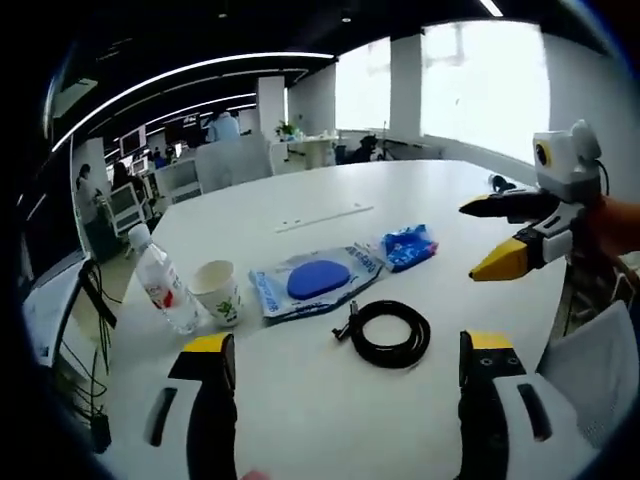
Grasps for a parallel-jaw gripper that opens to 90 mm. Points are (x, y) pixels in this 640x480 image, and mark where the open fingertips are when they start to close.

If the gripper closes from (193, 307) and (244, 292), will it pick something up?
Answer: Yes

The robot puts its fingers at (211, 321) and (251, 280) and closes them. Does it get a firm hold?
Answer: No

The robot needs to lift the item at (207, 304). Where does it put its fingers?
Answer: [[198, 312], [240, 276]]

